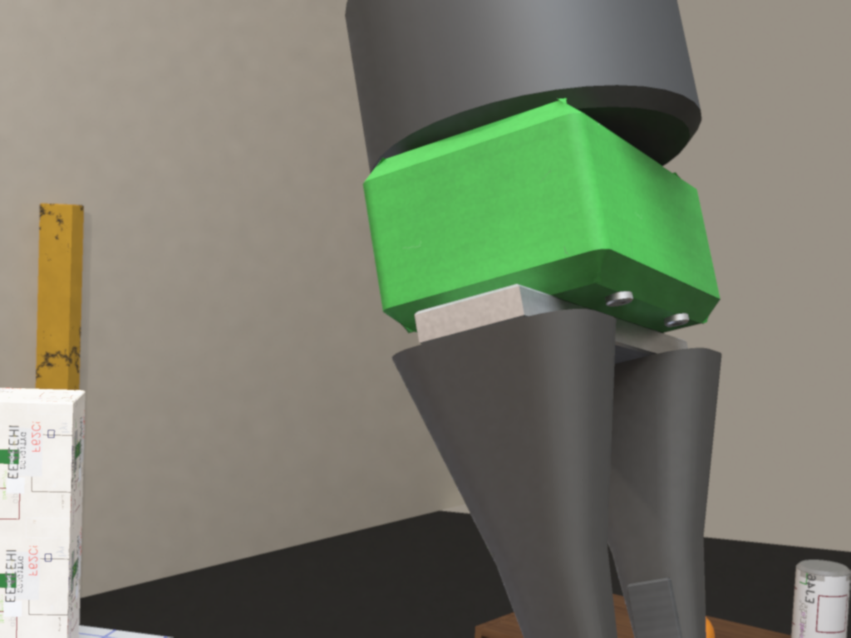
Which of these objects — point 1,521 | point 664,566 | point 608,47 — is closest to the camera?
point 608,47

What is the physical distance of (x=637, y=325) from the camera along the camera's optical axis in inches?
11.04

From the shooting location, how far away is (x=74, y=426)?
894 millimetres

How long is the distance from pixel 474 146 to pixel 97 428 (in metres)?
3.907

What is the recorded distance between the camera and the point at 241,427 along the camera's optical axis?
4.491 m

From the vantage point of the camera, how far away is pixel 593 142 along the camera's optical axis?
24.1cm

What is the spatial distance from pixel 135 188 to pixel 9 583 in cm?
326.8

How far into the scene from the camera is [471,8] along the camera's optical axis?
0.253 m

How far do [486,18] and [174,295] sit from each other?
13.235 ft

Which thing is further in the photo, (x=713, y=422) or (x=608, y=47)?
(x=713, y=422)

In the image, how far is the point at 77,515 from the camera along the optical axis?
92.5cm

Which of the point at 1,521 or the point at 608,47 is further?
the point at 1,521

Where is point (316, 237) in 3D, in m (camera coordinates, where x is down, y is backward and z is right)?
(-0.281, -4.703, -0.375)

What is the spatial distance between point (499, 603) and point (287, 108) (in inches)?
68.65

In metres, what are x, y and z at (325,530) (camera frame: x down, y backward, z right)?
(0.751, -4.871, -0.356)

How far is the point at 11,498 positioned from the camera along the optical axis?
88.3 cm

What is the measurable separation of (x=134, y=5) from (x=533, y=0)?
12.906 feet

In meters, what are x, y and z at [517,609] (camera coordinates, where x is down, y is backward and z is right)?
(0.050, -0.234, 0.016)

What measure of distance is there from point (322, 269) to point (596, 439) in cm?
452.9

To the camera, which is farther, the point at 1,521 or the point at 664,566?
the point at 1,521

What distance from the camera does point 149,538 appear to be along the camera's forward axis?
165.81 inches

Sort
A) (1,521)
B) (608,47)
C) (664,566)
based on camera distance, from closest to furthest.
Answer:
(608,47), (664,566), (1,521)

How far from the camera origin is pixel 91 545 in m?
4.033
